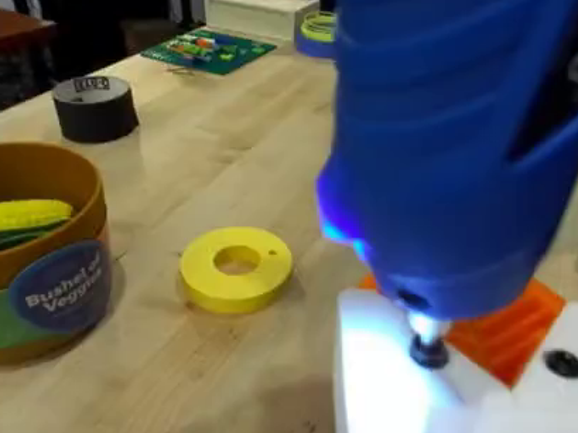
the black tape roll physical width (mm) = 84
more remote of the black tape roll and the bucket = black tape roll
